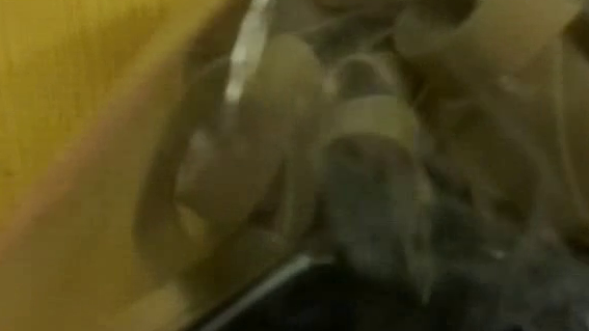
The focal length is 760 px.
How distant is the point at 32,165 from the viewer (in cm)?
30.6

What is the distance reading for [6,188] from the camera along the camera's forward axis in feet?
1.02

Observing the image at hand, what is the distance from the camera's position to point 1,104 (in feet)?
0.97

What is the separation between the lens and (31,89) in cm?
29.4

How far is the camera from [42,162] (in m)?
0.30

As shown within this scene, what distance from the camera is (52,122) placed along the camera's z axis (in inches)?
11.75
